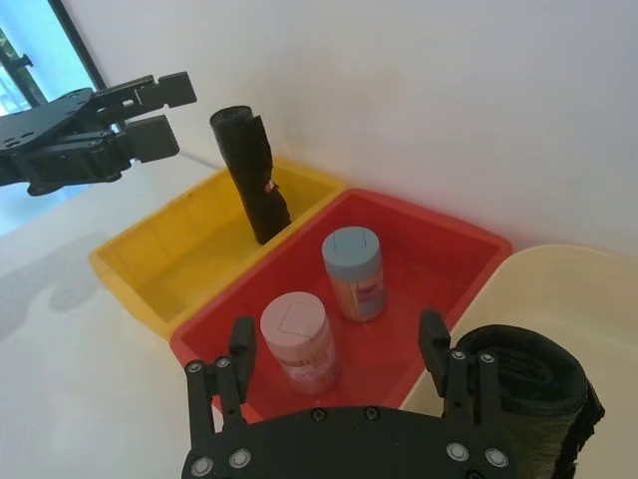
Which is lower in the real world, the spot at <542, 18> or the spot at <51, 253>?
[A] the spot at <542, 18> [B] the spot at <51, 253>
[B]
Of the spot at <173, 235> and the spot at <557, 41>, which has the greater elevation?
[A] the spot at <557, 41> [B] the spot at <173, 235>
[A]
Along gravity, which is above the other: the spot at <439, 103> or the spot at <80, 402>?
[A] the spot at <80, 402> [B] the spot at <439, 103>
[B]
